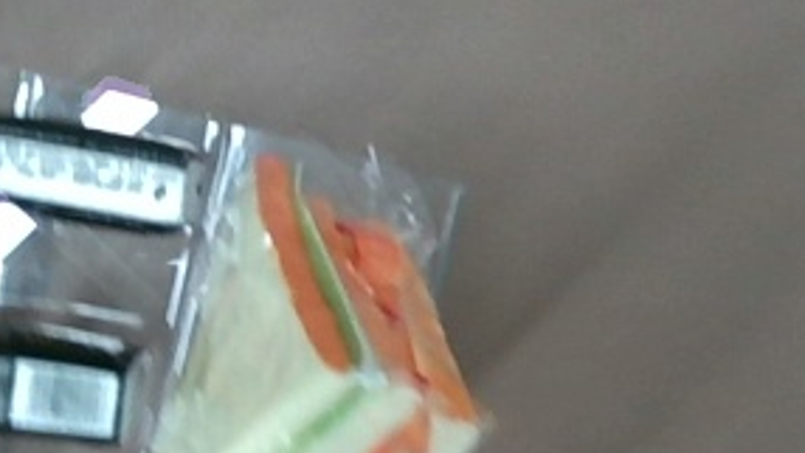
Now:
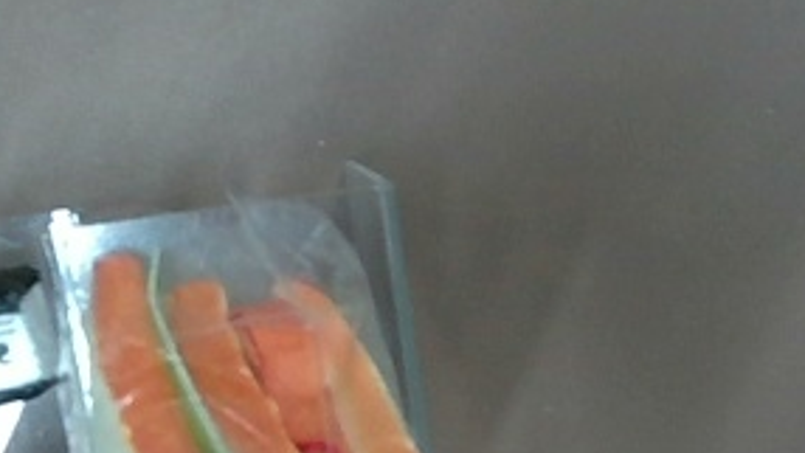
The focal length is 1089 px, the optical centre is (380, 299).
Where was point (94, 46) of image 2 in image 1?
[256, 18]
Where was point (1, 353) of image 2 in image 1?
[159, 192]
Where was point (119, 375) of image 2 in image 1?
[272, 222]
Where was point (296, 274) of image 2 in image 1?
[386, 218]
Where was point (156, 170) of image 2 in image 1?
[263, 126]
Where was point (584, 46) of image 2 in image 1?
[610, 163]
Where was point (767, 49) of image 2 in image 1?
[740, 219]
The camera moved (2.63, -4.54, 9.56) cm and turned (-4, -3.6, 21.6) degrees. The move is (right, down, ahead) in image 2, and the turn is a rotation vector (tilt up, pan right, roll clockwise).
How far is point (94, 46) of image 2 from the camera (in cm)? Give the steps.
In image 1: (256, 18)
Lens distortion: small
Corrected for the turn = (256, 18) rotated by (4, 3.6, -21.6) degrees = (212, -6)
Disparity in x = 212 - 94 = 118 px
Pixels from centre = 212 - 380 = -168 px
Depth = (focal length · move right - pixels from centre · move ahead) / disparity = (1089 · 2.63 - (-168) · 9.56) / 118 = (2864.07 - (-1606.08)) / 118 = 4470.15 / 118 = 37.9 cm
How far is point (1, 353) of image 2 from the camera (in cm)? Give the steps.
In image 1: (159, 192)
Lens distortion: small
Corrected for the turn = (159, 192) rotated by (4, 3.6, -21.6) degrees = (189, 194)
Disparity in x = 189 - 1 = 188 px
Pixels from centre = 189 - 380 = -191 px
Depth = (focal length · move right - pixels from centre · move ahead) / disparity = (1089 · 2.63 - (-191) · 9.56) / 188 = (2864.07 - (-1825.96)) / 188 = 4690.03 / 188 = 24.9 cm
